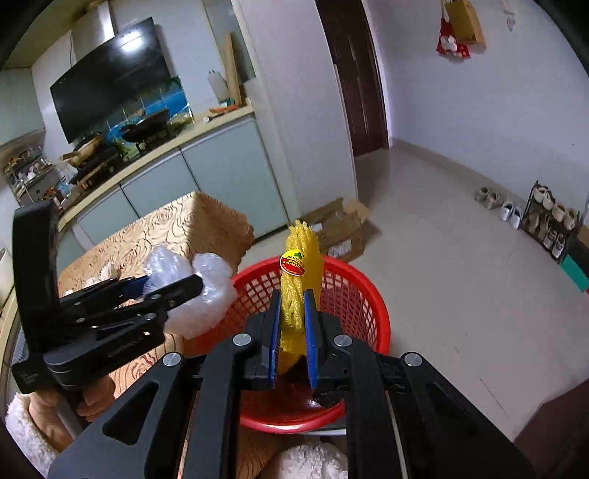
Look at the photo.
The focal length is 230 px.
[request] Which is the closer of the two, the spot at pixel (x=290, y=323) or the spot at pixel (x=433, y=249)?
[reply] The spot at pixel (x=290, y=323) sits closer.
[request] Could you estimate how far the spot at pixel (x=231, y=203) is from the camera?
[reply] Approximately 45.8 inches.
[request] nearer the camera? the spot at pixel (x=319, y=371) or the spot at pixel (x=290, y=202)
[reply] Pretty sure it's the spot at pixel (x=319, y=371).
